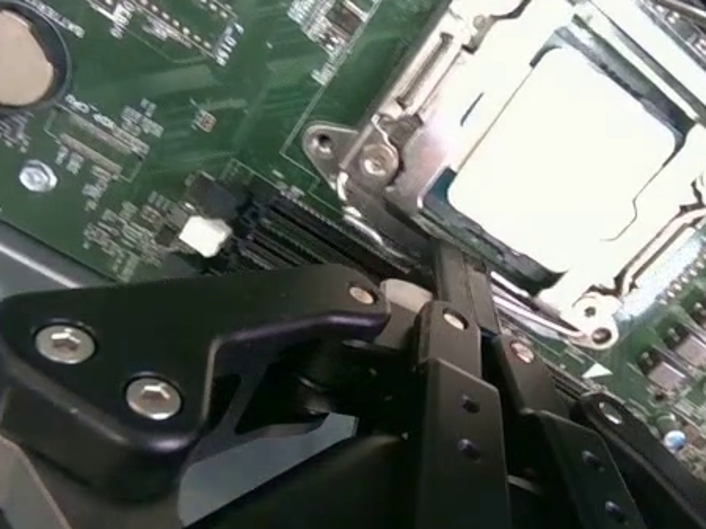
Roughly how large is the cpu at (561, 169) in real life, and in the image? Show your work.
True size ≈ 4.4 cm
Opposite edges: (507, 244), (622, 88)
Apparent size = √((622 - 507)² + (244 - 88)²) = 194 px
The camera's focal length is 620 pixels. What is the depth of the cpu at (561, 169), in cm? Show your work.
Distance = focal length × true size / apparent size = 620 × 4.4 / 194 = 14.1 cm
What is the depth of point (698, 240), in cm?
16.8
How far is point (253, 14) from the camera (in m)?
0.137
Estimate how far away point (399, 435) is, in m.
0.091
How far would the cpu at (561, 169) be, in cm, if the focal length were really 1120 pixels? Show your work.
Distance = focal length × true size / apparent size = 1120 × 4.4 / 194 = 25.4 cm
